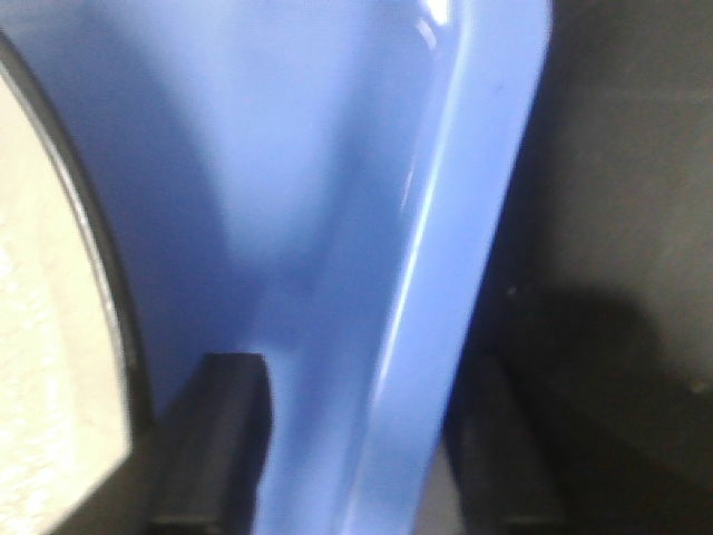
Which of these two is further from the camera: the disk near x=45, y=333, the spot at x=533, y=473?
The disk near x=45, y=333.
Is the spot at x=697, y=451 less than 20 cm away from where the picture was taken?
Yes.
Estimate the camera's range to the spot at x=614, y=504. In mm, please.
65 mm.
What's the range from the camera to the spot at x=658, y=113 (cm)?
9.6 cm.
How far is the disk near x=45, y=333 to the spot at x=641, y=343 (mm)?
116 mm.
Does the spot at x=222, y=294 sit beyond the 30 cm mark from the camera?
No.
